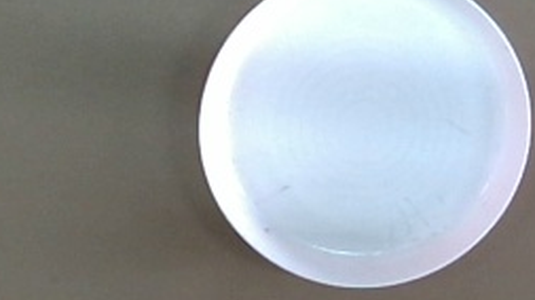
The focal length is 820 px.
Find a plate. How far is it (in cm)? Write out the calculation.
Position in the image: (366, 96)
Edge pixels: (248, 242), (480, 10)
Size in the image = √((480 − 248)² + (242 − 10)²) = 328 px
True size ≈ 18.4 cm
Depth = focal length × true size ÷ size in the image = 820 × 18.4 ÷ 328 = 46.0 cm
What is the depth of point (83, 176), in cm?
47.1
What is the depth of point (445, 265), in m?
0.481
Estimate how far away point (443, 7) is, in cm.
44.3
